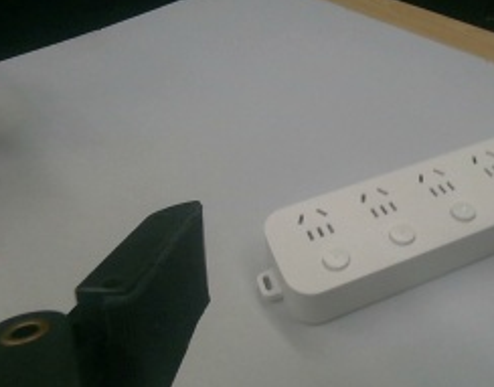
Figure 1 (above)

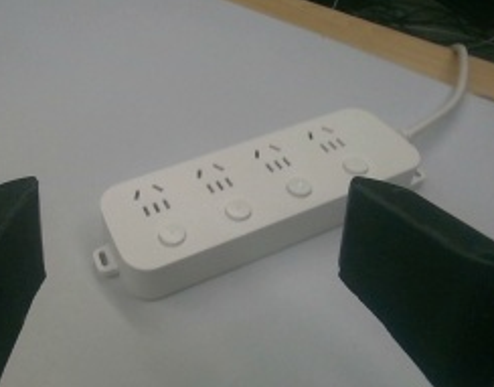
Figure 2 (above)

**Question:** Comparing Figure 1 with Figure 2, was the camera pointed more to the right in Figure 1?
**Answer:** no

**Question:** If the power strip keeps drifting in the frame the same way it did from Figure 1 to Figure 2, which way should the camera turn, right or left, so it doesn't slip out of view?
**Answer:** left

